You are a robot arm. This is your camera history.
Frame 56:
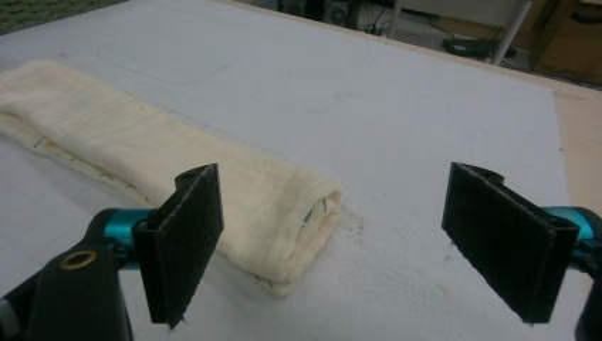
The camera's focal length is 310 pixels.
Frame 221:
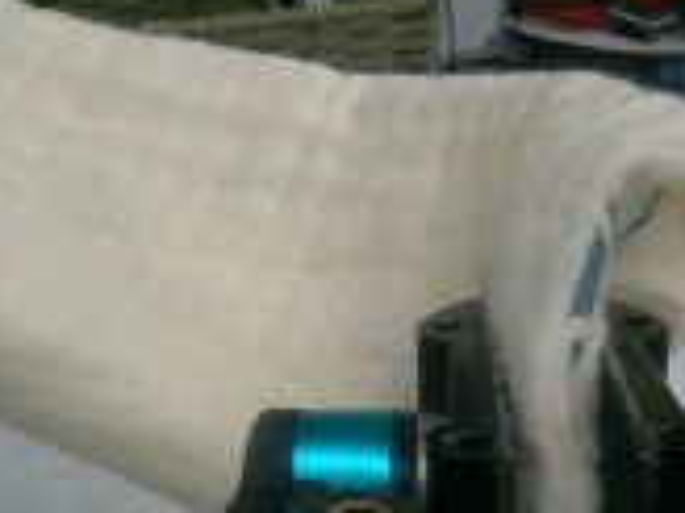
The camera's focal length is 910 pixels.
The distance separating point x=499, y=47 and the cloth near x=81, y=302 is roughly 2915 millimetres.
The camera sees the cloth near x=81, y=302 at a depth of 154 millimetres.
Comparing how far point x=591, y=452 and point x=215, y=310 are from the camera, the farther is point x=215, y=310.
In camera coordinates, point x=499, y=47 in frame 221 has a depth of 2938 millimetres.
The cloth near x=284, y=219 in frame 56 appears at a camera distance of 170 millimetres.
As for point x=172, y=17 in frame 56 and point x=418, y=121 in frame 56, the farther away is point x=172, y=17 in frame 56.
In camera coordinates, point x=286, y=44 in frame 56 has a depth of 388 millimetres.
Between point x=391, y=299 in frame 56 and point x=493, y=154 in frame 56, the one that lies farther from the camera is point x=493, y=154 in frame 56.
